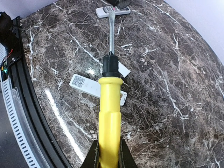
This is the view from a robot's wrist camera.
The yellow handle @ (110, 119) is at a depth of 0.08 meters.
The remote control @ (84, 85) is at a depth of 0.30 meters.
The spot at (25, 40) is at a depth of 0.37 meters.
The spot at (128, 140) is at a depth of 0.28 meters.
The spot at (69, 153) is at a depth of 0.26 meters.
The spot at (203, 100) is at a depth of 0.32 meters.
